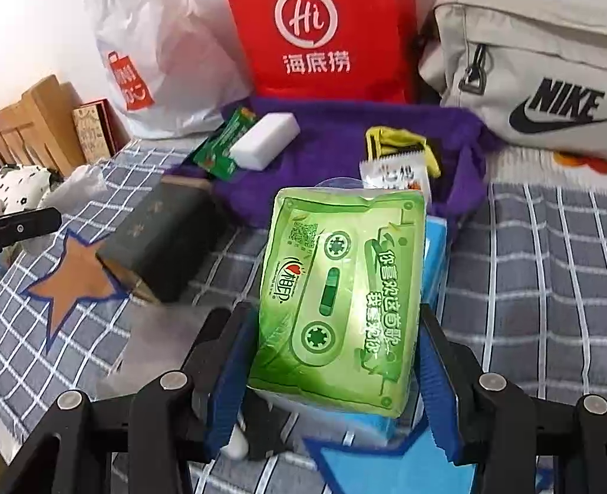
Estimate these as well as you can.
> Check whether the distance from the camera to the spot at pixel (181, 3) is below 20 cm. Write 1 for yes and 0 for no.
0
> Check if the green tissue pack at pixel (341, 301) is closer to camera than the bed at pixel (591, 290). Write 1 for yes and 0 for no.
1
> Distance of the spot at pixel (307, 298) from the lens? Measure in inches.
4.3 in
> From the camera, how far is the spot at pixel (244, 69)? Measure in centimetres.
52.6 cm
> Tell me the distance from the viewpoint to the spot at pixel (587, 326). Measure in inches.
8.4 in
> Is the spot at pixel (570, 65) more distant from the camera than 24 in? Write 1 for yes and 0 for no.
0
